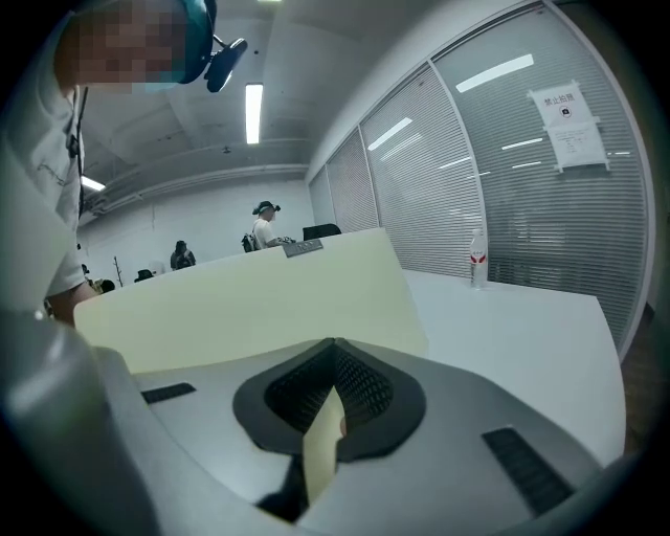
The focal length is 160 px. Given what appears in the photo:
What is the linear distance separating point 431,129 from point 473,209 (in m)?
0.699

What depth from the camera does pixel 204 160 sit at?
2.426 metres

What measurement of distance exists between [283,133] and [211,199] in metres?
2.066

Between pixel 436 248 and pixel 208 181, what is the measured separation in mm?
3866

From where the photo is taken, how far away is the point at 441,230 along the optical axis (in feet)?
3.612

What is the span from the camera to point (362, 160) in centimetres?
168.9

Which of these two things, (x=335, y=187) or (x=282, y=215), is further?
(x=282, y=215)

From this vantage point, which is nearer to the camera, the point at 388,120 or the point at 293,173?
the point at 388,120

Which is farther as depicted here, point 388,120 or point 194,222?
point 194,222

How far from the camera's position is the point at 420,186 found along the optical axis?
115.9 cm

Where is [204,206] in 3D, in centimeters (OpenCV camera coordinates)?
(-289.3, -125.6, 272.6)

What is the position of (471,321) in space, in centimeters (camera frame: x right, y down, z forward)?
(35.1, 15.1, 33.2)

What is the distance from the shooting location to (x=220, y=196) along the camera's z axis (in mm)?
2843

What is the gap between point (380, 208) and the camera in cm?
165.4

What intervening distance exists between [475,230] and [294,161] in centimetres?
385.0

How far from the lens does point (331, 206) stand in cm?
270.0

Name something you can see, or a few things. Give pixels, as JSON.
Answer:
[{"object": "lid", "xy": [251, 309]}]

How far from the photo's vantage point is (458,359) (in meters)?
0.241
